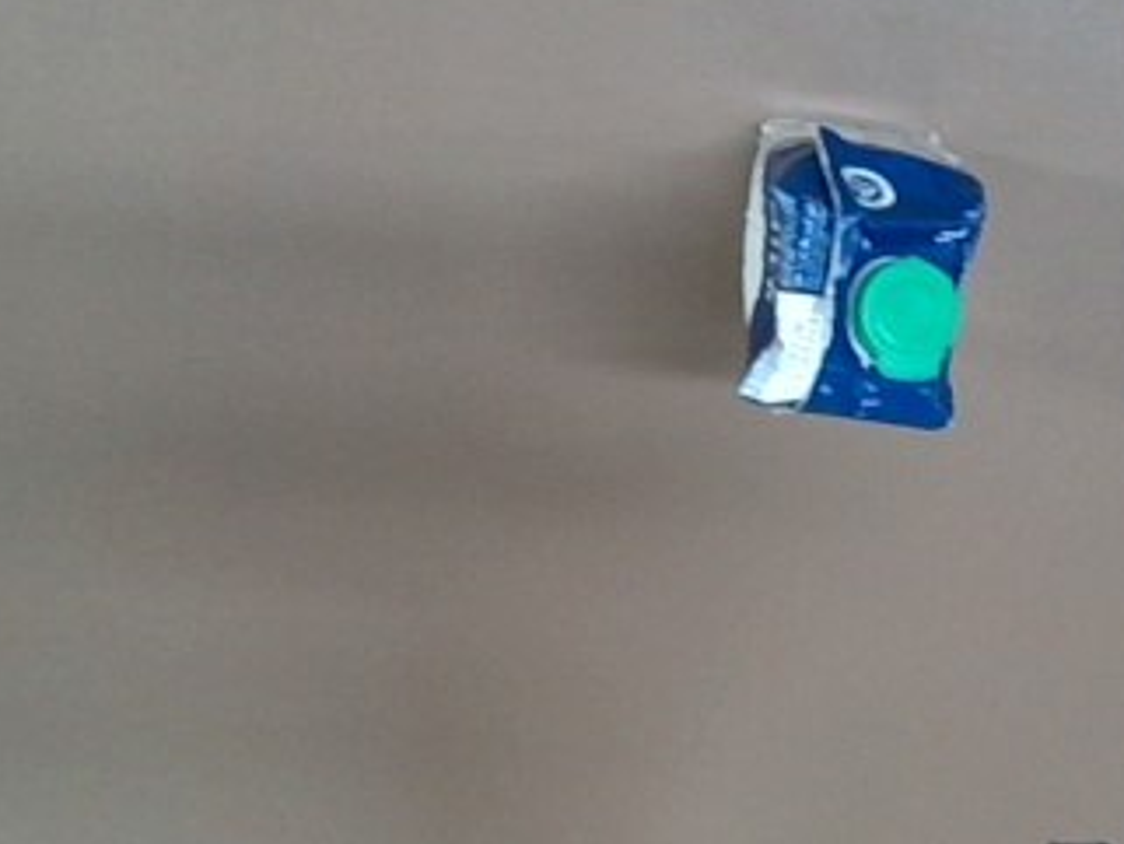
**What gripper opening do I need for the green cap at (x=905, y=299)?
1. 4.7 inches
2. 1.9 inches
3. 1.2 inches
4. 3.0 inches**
3

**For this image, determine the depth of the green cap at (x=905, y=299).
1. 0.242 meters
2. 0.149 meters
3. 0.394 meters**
3

